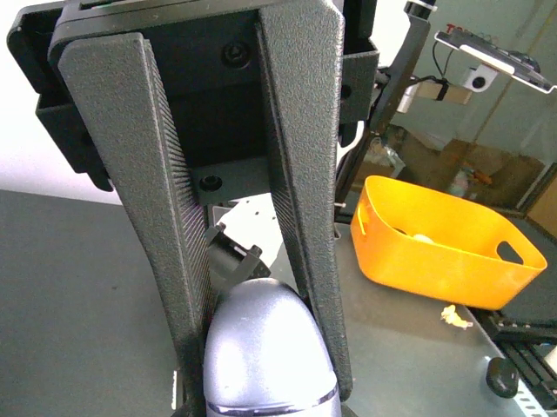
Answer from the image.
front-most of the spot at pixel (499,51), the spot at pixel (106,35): spot at pixel (106,35)
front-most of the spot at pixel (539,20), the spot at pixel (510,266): spot at pixel (510,266)
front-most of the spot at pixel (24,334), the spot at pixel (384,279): spot at pixel (24,334)
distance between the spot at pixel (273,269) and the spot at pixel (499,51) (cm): 45.5
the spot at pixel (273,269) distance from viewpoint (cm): 59.4
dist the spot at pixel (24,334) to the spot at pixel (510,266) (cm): 68.3
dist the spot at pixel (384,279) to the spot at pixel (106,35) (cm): 62.2
